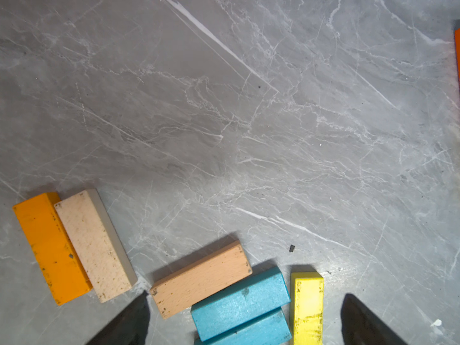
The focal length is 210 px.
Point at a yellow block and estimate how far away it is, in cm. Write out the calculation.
Location: (307, 282)
Opposite edges: (290, 323), (322, 324)
Size in pixels = sqrt((322 - 290)^2 + (324 - 323)^2) = 32 px
Actual size ≈ 3.2 cm
Distance from the camera = focal length * actual size / size in pixels = 210 * 3.2 / 32 = 21.0 cm
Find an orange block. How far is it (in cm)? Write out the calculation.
Location: (56, 257)
Opposite edges: (33, 197), (78, 296)
Size in pixels = sqrt((78 - 33)^2 + (296 - 197)^2) = 109 px
Actual size ≈ 8.6 cm
Distance from the camera = focal length * actual size / size in pixels = 210 * 8.6 / 109 = 16.6 cm
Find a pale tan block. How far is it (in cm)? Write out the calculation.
Location: (81, 211)
Opposite edges: (74, 195), (120, 293)
Size in pixels = sqrt((120 - 74)^2 + (293 - 195)^2) = 108 px
Actual size ≈ 8.8 cm
Distance from the camera = focal length * actual size / size in pixels = 210 * 8.8 / 108 = 17.1 cm
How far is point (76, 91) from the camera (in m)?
0.19
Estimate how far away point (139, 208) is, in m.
0.20
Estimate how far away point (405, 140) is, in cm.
22.4
